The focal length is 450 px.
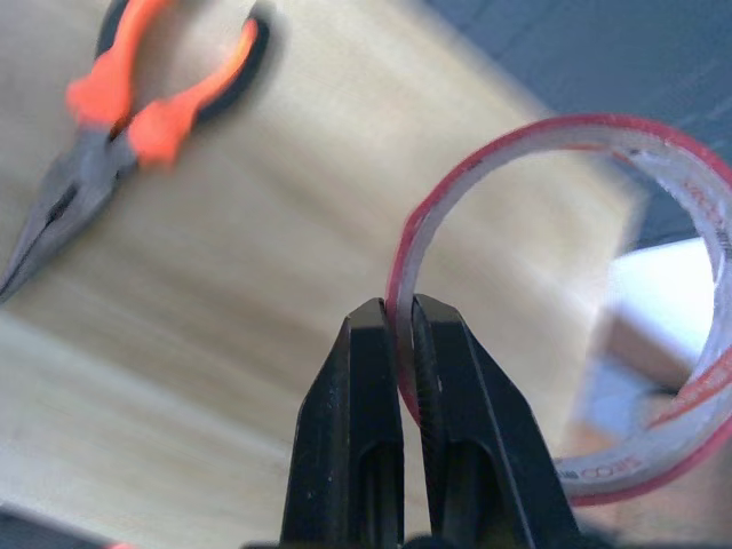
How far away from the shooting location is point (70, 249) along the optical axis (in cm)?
16.8

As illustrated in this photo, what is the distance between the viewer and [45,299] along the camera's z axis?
163 mm

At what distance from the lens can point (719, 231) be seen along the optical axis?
0.331 ft

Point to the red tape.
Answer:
[572, 309]

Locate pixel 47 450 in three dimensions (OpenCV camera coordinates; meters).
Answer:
(-0.111, 0.063, 0.159)

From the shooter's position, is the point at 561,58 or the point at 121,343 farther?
the point at 561,58

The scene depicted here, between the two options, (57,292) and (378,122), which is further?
(378,122)

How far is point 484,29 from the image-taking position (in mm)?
250

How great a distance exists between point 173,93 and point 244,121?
3.1cm

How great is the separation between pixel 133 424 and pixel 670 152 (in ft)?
0.626

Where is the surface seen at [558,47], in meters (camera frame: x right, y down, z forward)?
(0.111, -0.126, 0.247)

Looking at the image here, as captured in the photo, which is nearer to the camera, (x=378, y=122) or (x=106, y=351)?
(x=106, y=351)

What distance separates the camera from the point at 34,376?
0.159 m

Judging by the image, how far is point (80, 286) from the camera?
168 millimetres

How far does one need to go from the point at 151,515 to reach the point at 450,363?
15.7 centimetres

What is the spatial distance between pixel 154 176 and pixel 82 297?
56 mm

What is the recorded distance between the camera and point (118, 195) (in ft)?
0.583

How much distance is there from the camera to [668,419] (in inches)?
3.69
